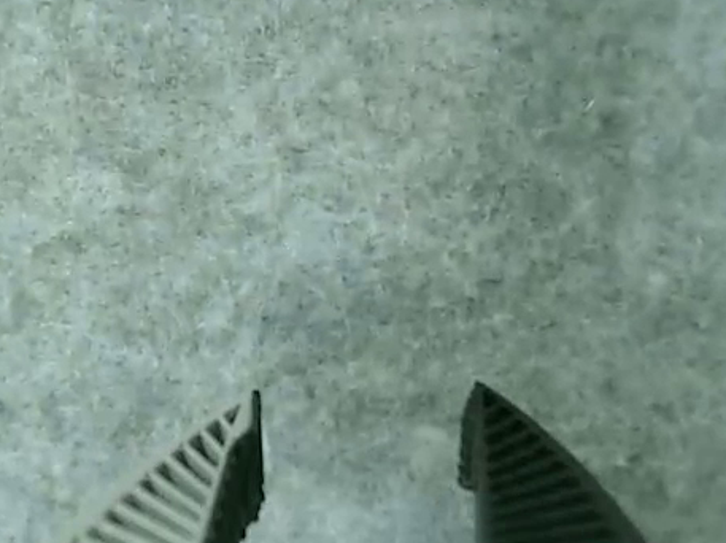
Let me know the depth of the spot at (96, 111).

Roughly 16.0 cm

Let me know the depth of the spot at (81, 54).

Roughly 16.2 cm

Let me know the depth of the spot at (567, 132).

Roughly 16.2 cm

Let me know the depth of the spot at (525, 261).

Roughly 15.8 cm

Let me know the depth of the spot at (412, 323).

Roughly 15.5 cm

